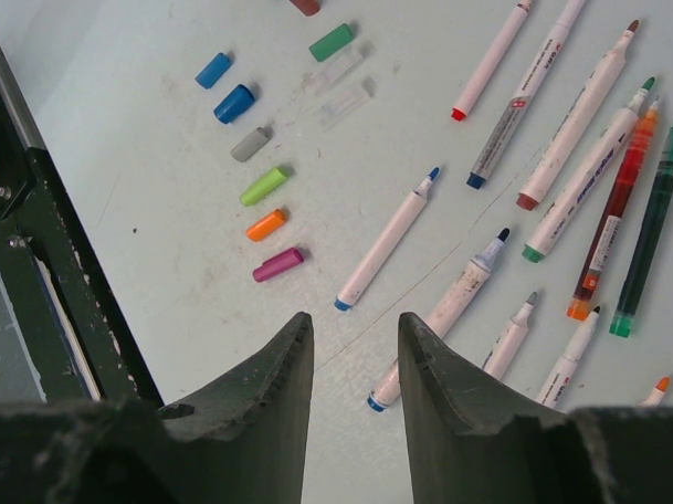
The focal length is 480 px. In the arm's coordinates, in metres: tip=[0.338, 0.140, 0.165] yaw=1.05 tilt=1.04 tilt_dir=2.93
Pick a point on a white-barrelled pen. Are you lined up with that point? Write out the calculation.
White-barrelled pen: at (509, 342)
Going straight down, the gripper lands at: (474, 313)
Error right in the picture ≈ 0.021 m
Error up in the picture ≈ -0.016 m
Picture right, in the arm's axes = (cos(yaw), sin(yaw)) = (cos(1.05), sin(1.05)) = (0.498, 0.867)
Picture up, in the arm's axes = (-sin(yaw), cos(yaw)) = (-0.867, 0.498)
Move = error right * picture right + error up * picture up = 0.021 * (0.498, 0.867) + (-0.016) * (-0.867, 0.498) = (0.024, 0.010) m
Target = tip + move = (0.338, 0.140) + (0.024, 0.010) = (0.362, 0.150) m
Distance to move = sqrt(0.024^2 + 0.010^2) = 0.026 m
Lined up (within 0.02 m)? 0.026 >= 0.02, so no
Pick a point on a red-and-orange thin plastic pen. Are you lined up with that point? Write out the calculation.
Red-and-orange thin plastic pen: at (578, 310)
Going straight down, the gripper lands at: (474, 313)
Error right in the picture ≈ 0.058 m
Error up in the picture ≈ 0.002 m
Picture right, in the arm's axes = (cos(yaw), sin(yaw)) = (cos(1.05), sin(1.05)) = (0.498, 0.867)
Picture up, in the arm's axes = (-sin(yaw), cos(yaw)) = (-0.867, 0.498)
Move = error right * picture right + error up * picture up = 0.058 * (0.498, 0.867) + 0.002 * (-0.867, 0.498) = (0.027, 0.051) m
Target = tip + move = (0.338, 0.140) + (0.027, 0.051) = (0.365, 0.191) m
Distance to move = sqrt(0.027^2 + 0.051^2) = 0.058 m
Lined up (within 0.02 m)? 0.058 >= 0.02, so no
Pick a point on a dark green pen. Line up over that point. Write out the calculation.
Dark green pen: at (670, 165)
Going straight down, the gripper lands at: (474, 313)
Error right in the picture ≈ 0.103 m
Error up in the picture ≈ 0.075 m
Picture right, in the arm's axes = (cos(yaw), sin(yaw)) = (cos(1.05), sin(1.05)) = (0.498, 0.867)
Picture up, in the arm's axes = (-sin(yaw), cos(yaw)) = (-0.867, 0.498)
Move = error right * picture right + error up * picture up = 0.103 * (0.498, 0.867) + 0.075 * (-0.867, 0.498) = (-0.014, 0.127) m
Target = tip + move = (0.338, 0.140) + (-0.014, 0.127) = (0.324, 0.267) m
Distance to move = sqrt((-0.014)^2 + 0.127^2) = 0.128 m
Lined up to begin with (within 0.02 m)? 0.128 >= 0.02, so no
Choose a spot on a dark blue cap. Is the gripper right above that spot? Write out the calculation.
Dark blue cap: at (240, 100)
Going straight down, the gripper lands at: (474, 313)
Error right in the picture ≈ -0.171 m
Error up in the picture ≈ 0.163 m
Picture right, in the arm's axes = (cos(yaw), sin(yaw)) = (cos(1.05), sin(1.05)) = (0.498, 0.867)
Picture up, in the arm's axes = (-sin(yaw), cos(yaw)) = (-0.867, 0.498)
Move = error right * picture right + error up * picture up = -0.171 * (0.498, 0.867) + 0.163 * (-0.867, 0.498) = (-0.226, -0.067) m
Target = tip + move = (0.338, 0.140) + (-0.226, -0.067) = (0.112, 0.073) m
Distance to move = sqrt((-0.226)^2 + (-0.067)^2) = 0.236 m
Lined up (within 0.02 m)? 0.236 >= 0.02, so no
